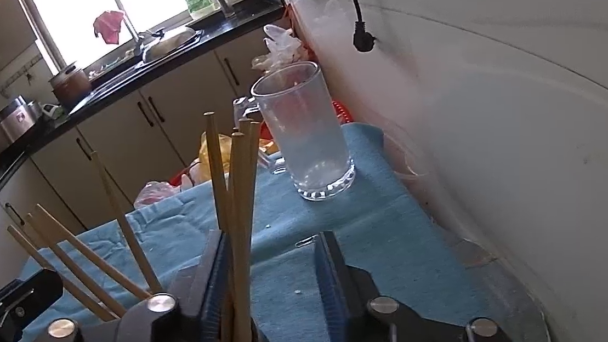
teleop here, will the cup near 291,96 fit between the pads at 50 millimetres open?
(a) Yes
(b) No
b
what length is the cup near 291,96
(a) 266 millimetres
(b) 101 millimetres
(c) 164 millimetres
c
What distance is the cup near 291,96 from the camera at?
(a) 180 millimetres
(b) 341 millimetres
b
